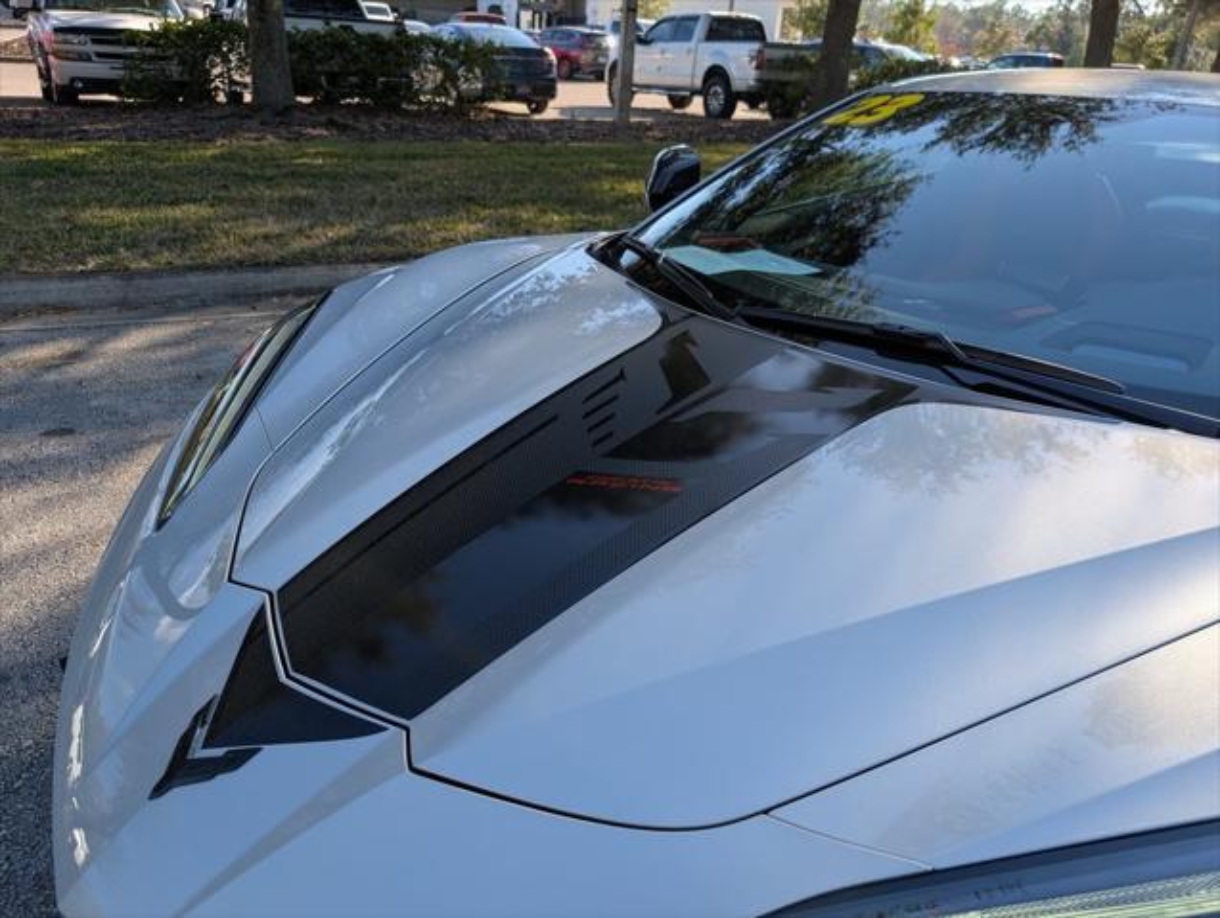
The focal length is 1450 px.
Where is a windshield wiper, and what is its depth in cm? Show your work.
Location: (929, 345)
Opposite edges: (738, 311), (1125, 388)
Apparent size = √((1125 − 738)² + (388 − 311)²) = 395 px
Physical size ≈ 52.4 cm
Distance = focal length × physical size ÷ apparent size = 1450 × 52.4 ÷ 395 = 192.4 cm
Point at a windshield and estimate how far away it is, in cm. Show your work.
Location: (989, 230)
Opposite edges: (661, 213), (1219, 259)
Apparent size = √((1219 − 661)² + (259 − 213)²) = 560 px
Physical size ≈ 86.2 cm
Distance = focal length × physical size ÷ apparent size = 1450 × 86.2 ÷ 560 = 223.2 cm
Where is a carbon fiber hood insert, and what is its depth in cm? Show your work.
Location: (564, 508)
Opposite edges: (293, 664), (851, 365)
Apparent size = √((851 − 293)² + (664 − 365)²) = 633 px
Physical size ≈ 74.2 cm
Distance = focal length × physical size ÷ apparent size = 1450 × 74.2 ÷ 633 = 170.0 cm
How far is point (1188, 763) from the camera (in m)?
1.386
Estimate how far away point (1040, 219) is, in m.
2.259
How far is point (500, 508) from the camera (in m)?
1.715
